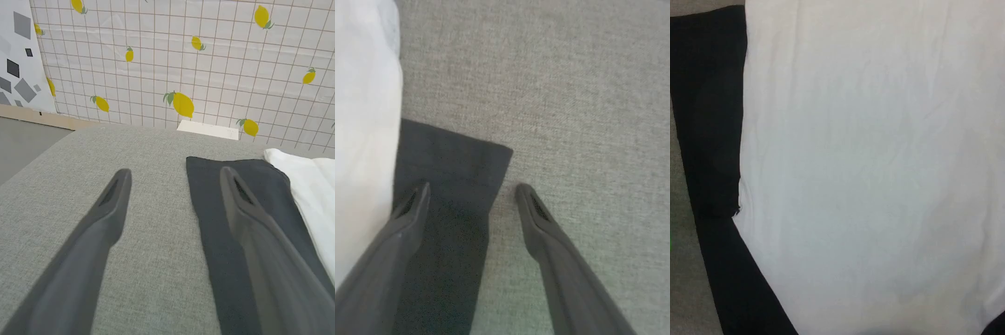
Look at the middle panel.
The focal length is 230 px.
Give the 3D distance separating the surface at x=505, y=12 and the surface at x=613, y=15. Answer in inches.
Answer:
2.2 inches
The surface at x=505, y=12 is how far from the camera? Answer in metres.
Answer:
0.113 metres
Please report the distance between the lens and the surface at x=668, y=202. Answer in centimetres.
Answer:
12.2 centimetres
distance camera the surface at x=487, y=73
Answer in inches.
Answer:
4.3 inches
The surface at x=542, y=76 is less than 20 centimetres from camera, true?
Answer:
yes
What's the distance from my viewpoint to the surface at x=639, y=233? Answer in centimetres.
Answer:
11.9 centimetres
